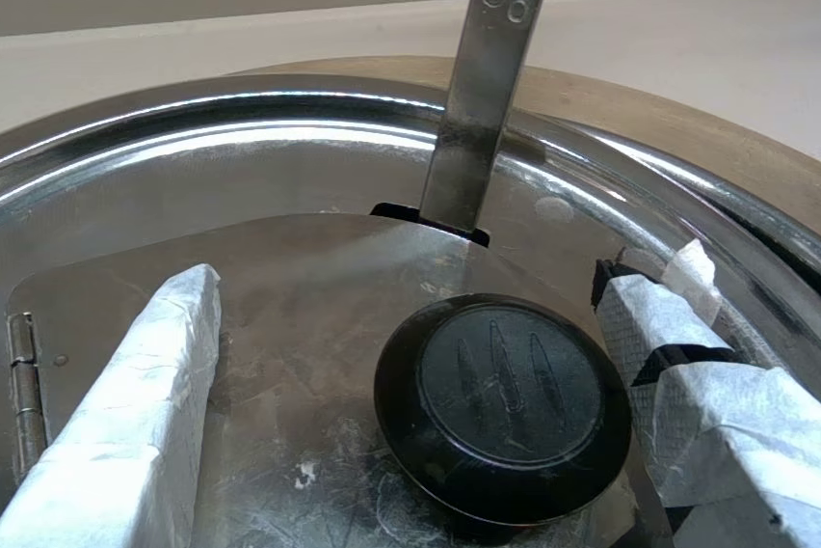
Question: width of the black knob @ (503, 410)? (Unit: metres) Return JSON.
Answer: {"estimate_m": 0.039}

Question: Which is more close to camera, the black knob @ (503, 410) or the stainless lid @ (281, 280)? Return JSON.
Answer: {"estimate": "black knob"}

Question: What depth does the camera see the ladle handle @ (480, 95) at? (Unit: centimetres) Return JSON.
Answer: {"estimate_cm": 13.5}

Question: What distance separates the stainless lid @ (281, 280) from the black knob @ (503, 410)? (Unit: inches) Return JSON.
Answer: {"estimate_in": 2.0}

